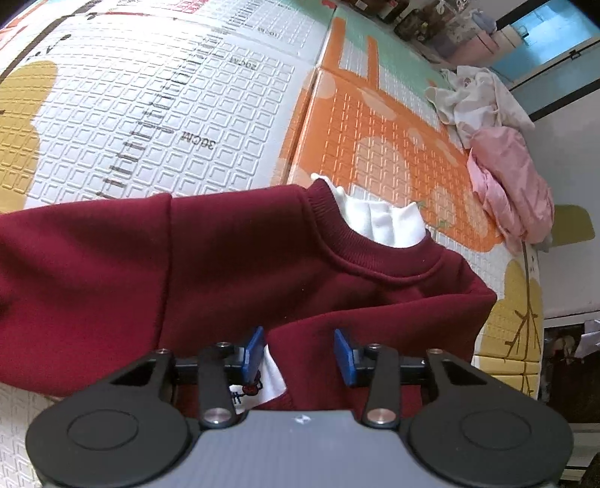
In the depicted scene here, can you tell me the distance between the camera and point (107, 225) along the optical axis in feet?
0.42

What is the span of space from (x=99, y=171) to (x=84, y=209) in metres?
0.04

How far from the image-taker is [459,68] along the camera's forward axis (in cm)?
42.3

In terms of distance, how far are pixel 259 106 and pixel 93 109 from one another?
14.4 cm

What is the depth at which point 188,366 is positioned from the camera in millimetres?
88

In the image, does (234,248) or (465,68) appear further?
(465,68)

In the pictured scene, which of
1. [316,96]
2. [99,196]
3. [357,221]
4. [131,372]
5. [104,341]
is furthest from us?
[316,96]

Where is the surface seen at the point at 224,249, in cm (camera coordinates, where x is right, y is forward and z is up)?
(-4.2, 15.1, 1.0)

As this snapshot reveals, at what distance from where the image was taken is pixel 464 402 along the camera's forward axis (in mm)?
55

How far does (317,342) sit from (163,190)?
0.14 metres

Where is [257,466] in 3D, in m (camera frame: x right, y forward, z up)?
(-0.008, 0.041, -0.036)

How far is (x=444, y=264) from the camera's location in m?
0.23

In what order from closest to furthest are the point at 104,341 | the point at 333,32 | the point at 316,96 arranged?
the point at 104,341 < the point at 316,96 < the point at 333,32

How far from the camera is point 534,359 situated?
1.199 ft

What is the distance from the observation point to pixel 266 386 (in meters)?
0.14

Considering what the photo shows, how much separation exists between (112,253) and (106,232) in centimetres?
1.2

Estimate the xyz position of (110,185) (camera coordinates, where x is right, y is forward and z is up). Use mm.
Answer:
(-128, 152, 55)

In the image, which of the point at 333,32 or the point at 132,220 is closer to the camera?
the point at 132,220

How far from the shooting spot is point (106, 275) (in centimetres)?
12.9

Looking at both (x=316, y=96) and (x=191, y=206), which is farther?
(x=316, y=96)

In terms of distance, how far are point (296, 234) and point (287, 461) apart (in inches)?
5.53

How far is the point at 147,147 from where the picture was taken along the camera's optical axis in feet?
0.55

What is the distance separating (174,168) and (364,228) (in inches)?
5.67
